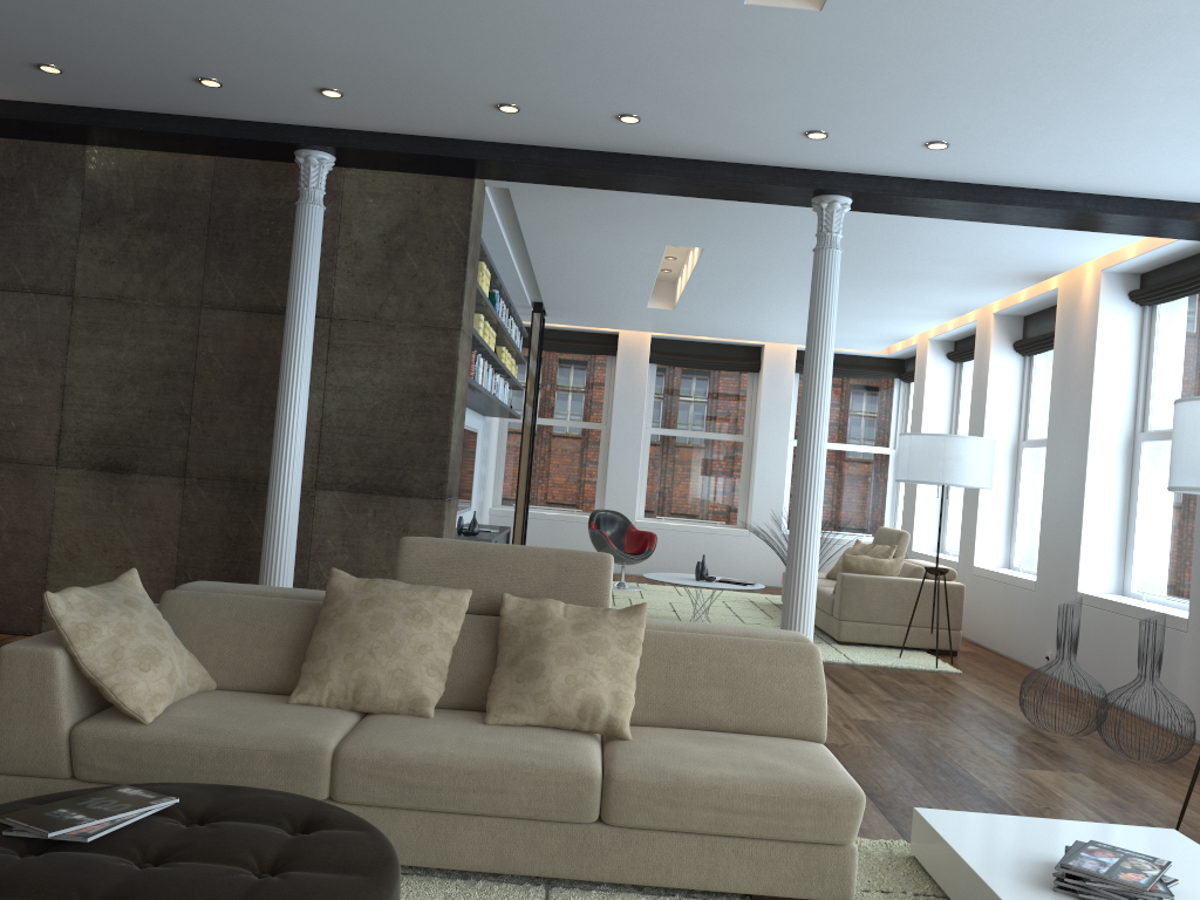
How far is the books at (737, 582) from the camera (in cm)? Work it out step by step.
Edges: (717, 579), (754, 585)
True size ≈ 30.8 cm
Apparent size = sqrt((754 - 717)^2 + (585 - 579)^2) = 37 px
Focal length ≈ 1040 px
Depth = focal length * true size / apparent size = 1040 * 30.8 / 37 = 865.7 cm
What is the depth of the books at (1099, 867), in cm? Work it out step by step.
Edges: (1065, 852), (1154, 880)
True size ≈ 26.5 cm
Apparent size = sqrt((1154 - 1065)^2 + (880 - 852)^2) = 93 px
Depth = focal length * true size / apparent size = 1040 * 26.5 / 93 = 296.3 cm
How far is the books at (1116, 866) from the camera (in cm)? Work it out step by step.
Edges: (1056, 864), (1177, 880)
True size ≈ 34.5 cm
Apparent size = sqrt((1177 - 1056)^2 + (880 - 864)^2) = 122 px
Depth = focal length * true size / apparent size = 1040 * 34.5 / 122 = 294.1 cm
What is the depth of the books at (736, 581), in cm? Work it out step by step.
Edges: (717, 580), (751, 585)
True size ≈ 29.1 cm
Apparent size = sqrt((751 - 717)^2 + (585 - 580)^2) = 34 px
Depth = focal length * true size / apparent size = 1040 * 29.1 / 34 = 890.1 cm
